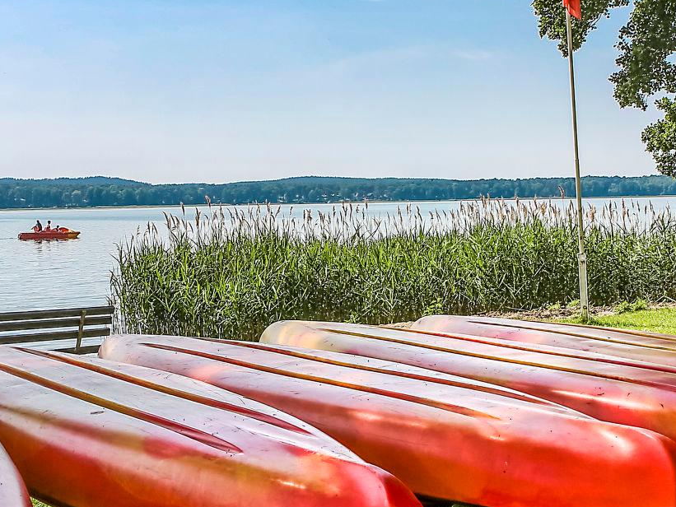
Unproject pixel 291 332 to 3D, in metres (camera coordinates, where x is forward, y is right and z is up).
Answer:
(4.47, -0.20, -0.34)

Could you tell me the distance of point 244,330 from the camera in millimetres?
10730

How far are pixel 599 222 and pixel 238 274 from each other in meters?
5.84

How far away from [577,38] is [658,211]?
3.57m

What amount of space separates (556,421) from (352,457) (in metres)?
0.58

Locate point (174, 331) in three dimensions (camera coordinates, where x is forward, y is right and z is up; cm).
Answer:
(1066, -168, -79)

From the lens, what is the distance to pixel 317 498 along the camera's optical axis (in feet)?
6.63

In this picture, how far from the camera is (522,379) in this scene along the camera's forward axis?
3.02 meters

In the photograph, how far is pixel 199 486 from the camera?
2.23 meters

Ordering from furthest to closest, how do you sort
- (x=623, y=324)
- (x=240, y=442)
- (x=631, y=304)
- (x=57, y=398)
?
(x=631, y=304)
(x=623, y=324)
(x=57, y=398)
(x=240, y=442)

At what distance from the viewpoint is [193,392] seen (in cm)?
290

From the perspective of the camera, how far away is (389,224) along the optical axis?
13.3m

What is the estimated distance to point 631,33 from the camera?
18.7 m

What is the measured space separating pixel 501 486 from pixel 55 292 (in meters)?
20.4

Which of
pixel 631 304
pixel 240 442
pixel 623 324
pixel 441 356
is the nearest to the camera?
pixel 240 442

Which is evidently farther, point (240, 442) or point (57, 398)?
point (57, 398)

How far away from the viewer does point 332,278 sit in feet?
38.0

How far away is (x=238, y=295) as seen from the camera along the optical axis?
10815 millimetres

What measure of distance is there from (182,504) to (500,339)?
1.83m

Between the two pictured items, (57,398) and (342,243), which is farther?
(342,243)

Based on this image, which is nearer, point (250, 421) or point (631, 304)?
point (250, 421)

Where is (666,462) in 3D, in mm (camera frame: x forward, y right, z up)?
(2201, 674, -428)

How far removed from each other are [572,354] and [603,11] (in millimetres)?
15705
